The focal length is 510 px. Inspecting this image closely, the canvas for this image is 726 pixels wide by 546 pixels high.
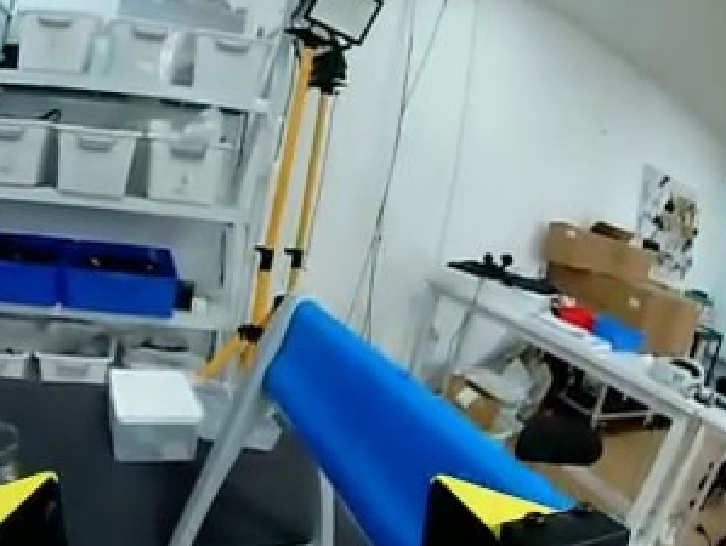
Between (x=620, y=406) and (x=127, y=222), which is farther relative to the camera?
(x=620, y=406)

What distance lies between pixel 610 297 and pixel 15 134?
3.148 meters

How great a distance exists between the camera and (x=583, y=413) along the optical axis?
295.7cm

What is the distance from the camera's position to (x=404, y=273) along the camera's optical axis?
288.7 centimetres

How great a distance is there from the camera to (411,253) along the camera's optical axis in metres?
2.883

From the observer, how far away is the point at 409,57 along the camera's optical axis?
2.617 metres

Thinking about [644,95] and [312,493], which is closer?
[312,493]

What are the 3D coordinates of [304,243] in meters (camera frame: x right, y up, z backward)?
(-0.244, 0.124, -2.150)

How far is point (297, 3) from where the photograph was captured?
1.705 meters

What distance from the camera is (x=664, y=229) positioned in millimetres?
3945

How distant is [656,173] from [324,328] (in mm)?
4401

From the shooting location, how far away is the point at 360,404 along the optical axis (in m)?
0.257

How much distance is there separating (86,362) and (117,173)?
2.340 feet

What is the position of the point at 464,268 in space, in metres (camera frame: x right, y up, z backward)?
(0.482, 0.026, -2.380)

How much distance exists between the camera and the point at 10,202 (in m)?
1.856

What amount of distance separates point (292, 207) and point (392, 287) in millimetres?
768

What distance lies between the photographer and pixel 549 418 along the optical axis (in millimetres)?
1430

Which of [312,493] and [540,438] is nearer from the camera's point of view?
[312,493]

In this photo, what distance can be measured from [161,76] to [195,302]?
2.873ft

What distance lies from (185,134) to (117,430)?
4.294 ft

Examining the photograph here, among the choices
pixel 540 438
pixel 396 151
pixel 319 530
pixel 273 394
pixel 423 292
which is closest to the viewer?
pixel 273 394

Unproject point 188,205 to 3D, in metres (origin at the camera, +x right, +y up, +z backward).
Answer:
(-0.608, 0.246, -1.720)

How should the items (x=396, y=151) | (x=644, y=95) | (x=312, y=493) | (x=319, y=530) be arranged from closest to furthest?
(x=319, y=530), (x=312, y=493), (x=396, y=151), (x=644, y=95)
